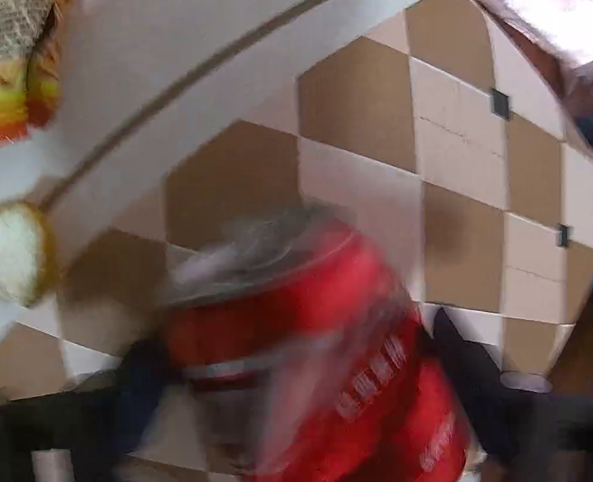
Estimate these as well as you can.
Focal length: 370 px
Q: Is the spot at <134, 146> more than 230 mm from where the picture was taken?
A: No
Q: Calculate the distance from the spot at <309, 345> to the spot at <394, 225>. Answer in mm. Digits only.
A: 84
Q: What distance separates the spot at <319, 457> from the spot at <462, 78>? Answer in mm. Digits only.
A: 168
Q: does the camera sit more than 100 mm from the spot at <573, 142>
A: Yes
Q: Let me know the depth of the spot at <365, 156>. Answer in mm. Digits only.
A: 148
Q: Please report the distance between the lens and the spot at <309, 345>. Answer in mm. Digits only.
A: 88
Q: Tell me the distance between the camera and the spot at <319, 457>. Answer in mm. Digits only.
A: 85
